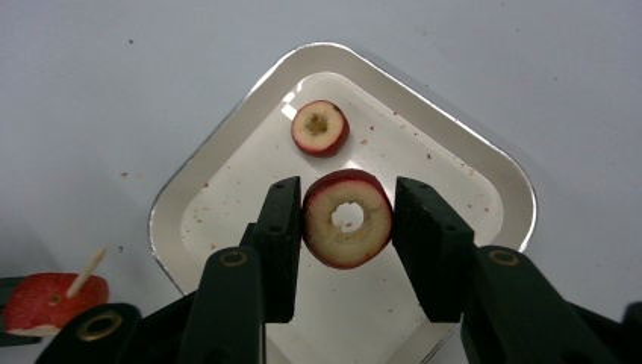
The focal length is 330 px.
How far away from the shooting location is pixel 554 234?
0.488ft

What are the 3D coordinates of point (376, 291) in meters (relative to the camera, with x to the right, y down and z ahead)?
(0.027, 0.053, 0.157)

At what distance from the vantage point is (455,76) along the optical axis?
0.579ft

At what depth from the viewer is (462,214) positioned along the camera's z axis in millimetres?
157

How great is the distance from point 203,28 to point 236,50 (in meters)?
0.035

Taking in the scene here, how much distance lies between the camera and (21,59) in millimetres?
262

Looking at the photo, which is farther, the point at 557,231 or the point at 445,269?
the point at 557,231

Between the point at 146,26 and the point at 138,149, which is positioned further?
the point at 146,26

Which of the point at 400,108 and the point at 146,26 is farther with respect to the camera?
the point at 146,26

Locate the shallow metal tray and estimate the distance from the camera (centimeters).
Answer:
(188,199), 19.1 centimeters

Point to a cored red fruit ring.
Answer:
[347,220]

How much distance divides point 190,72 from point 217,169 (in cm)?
7.6

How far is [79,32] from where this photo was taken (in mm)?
254

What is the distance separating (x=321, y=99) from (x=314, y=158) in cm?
3.5

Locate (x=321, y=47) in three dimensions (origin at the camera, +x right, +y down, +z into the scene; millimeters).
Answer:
(1, -73, 179)

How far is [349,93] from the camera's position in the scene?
0.185 meters

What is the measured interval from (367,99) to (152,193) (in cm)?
14.2

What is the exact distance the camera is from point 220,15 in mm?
225

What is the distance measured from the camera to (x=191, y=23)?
23.0 centimetres
